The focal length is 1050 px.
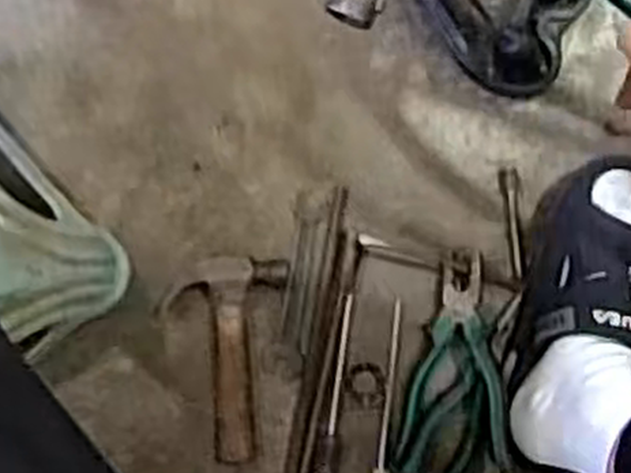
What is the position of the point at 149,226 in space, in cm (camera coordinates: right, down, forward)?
(-14.1, -0.7, 90.8)

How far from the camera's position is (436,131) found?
3.003ft

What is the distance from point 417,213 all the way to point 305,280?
11.4 cm

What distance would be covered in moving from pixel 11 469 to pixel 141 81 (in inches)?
16.60

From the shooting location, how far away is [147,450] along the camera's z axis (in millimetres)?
911

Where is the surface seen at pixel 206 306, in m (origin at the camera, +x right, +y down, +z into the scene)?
(-0.093, 0.061, 0.911)

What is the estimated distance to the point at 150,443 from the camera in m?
0.911

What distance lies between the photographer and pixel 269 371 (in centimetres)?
90.8

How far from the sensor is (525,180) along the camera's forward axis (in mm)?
919

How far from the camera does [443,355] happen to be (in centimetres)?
91.0

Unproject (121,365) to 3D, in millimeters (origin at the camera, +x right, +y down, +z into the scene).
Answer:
(-165, 112, 908)

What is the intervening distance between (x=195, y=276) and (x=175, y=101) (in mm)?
152

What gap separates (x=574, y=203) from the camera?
0.865m

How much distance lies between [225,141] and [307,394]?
0.231 metres

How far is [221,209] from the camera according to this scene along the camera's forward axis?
915 mm

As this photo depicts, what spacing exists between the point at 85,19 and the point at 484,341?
436 mm

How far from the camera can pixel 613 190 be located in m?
0.863

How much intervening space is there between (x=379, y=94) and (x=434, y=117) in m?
0.051
